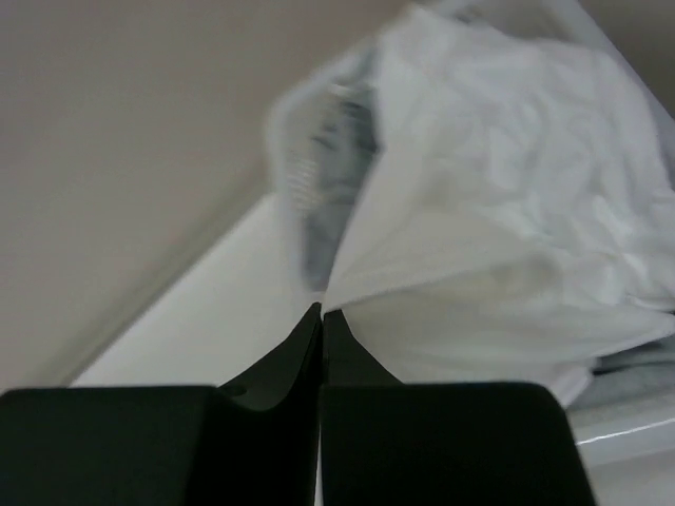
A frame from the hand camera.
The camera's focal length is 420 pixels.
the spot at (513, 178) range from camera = 24.6 cm.
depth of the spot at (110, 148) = 39.7 cm.
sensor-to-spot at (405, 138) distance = 27.8 cm.
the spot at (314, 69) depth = 45.1 cm.
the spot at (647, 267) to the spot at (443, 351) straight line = 11.4 cm.
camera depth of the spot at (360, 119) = 33.9 cm.
